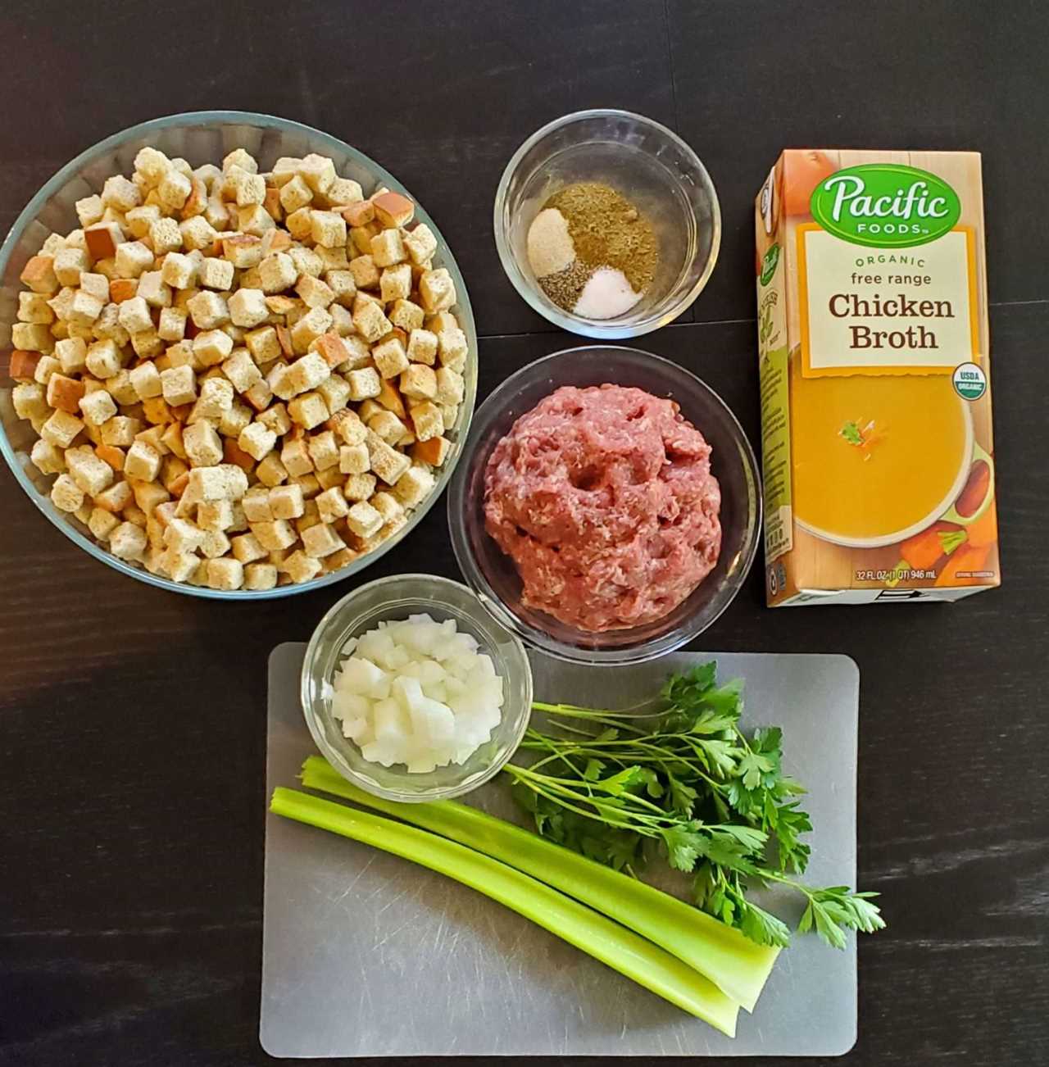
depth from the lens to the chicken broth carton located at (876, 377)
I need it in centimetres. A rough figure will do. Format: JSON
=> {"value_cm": 66}
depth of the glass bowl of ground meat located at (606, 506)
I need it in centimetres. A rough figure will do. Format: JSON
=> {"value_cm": 63}
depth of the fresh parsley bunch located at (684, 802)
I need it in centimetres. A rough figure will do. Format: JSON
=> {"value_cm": 67}
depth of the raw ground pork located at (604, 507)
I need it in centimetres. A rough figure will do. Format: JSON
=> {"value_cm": 63}
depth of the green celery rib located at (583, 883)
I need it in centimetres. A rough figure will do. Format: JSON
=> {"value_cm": 70}
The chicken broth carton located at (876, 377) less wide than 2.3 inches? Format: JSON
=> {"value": false}
